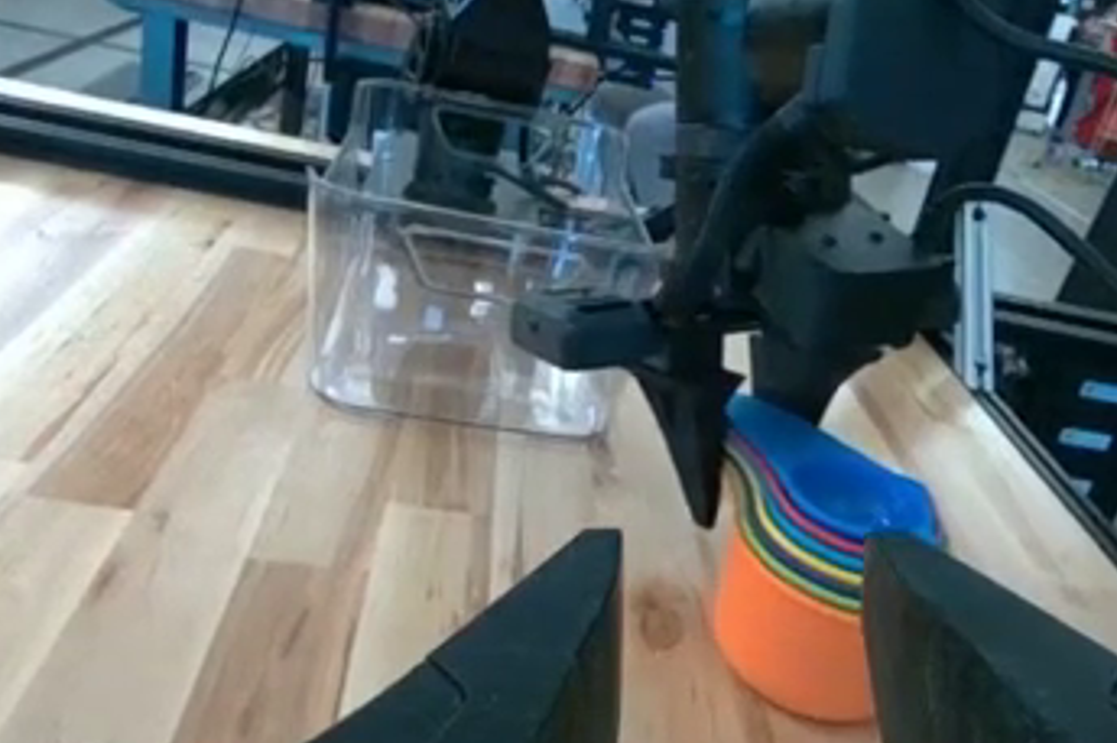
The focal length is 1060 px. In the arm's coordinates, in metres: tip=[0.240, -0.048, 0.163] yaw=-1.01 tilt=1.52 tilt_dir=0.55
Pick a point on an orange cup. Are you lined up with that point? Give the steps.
Orange cup: at (793, 627)
Where the gripper would land if it went straight down: below the image
Offset right in the image ≈ 0.068 m
Offset up in the image ≈ 0.214 m
Image right, in the arm's axes = (cos(yaw), sin(yaw)) = (cos(-1.01), sin(-1.01)) = (0.532, -0.847)
Image up, in the arm's axes = (-sin(yaw), cos(yaw)) = (0.847, 0.532)
Move = offset right · image right + offset up · image up = 0.068 · (0.532, -0.847) + 0.214 · (0.847, 0.532) = (0.217, 0.056) m
Target = tip + move = (0.240, -0.048) + (0.217, 0.056) = (0.457, 0.008) m
Distance to move = √(0.217² + 0.056²) = 0.224 m
Lined up (within 0.02 m)? 0.224 ≥ 0.02, so no
